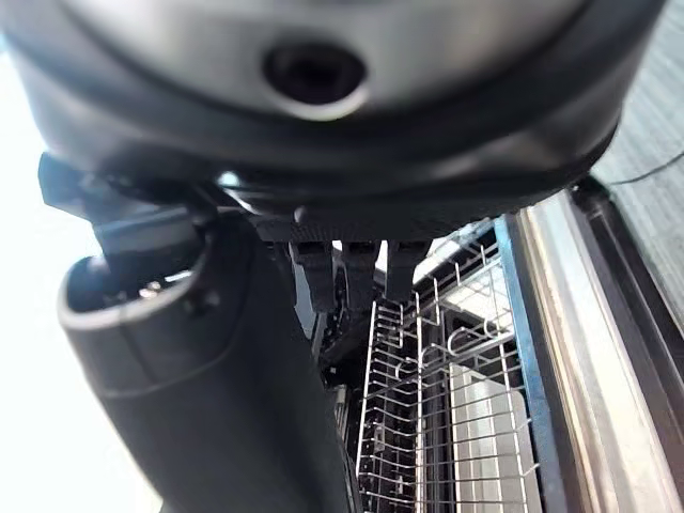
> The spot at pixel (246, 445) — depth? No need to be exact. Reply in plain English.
Looks like 6 centimetres.
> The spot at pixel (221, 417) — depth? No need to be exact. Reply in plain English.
Looks like 5 centimetres.
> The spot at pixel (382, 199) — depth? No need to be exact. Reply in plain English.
Looks like 6 centimetres.
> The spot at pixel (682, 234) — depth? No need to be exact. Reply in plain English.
Looks like 61 centimetres.
